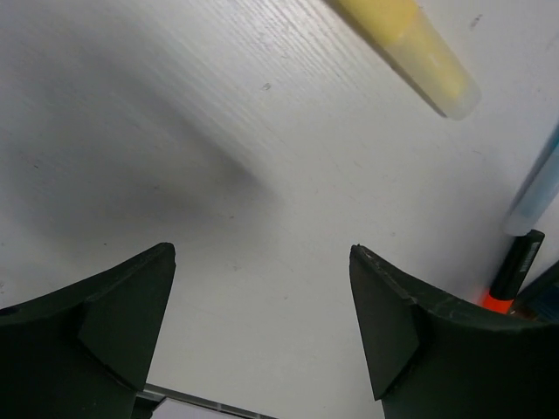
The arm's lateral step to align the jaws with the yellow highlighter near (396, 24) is 0.065m right.
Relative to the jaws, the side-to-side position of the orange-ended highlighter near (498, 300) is 0.228m right.
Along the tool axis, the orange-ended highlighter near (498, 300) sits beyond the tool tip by 0.065m.
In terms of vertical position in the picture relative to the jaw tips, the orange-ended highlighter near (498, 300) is further down.
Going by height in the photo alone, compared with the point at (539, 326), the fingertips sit higher.
